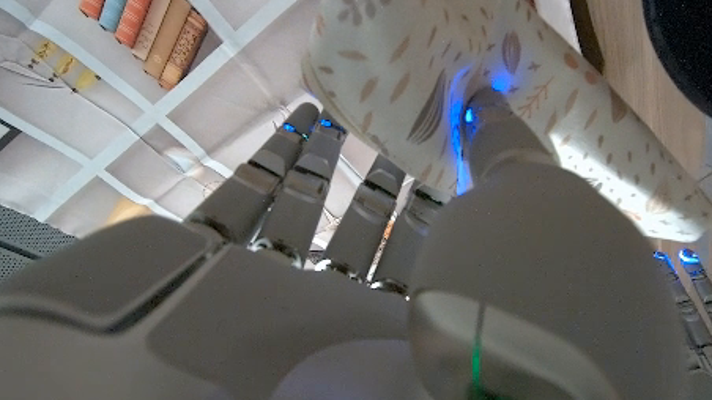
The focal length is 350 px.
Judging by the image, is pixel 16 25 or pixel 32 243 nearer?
pixel 16 25

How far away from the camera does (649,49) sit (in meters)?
0.343

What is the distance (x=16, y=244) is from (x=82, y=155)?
3.051 ft

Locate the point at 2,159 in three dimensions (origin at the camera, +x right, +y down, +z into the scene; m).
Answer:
(-0.489, -0.054, 0.551)

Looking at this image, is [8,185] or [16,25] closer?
[16,25]

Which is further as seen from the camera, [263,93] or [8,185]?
[8,185]

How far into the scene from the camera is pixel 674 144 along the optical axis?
0.384 meters

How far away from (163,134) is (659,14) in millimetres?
572

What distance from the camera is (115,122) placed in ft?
1.718

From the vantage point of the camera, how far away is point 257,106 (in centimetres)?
51.1

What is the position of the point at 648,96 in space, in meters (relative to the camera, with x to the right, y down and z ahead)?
(0.365, -0.119, 0.392)

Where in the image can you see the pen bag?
[441,81]

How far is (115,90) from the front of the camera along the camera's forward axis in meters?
0.493

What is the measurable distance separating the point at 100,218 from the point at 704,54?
766 millimetres

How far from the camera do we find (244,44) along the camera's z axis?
46.1cm

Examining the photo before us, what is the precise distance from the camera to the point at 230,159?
0.568 metres

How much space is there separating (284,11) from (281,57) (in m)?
0.053

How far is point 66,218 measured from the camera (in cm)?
63.2
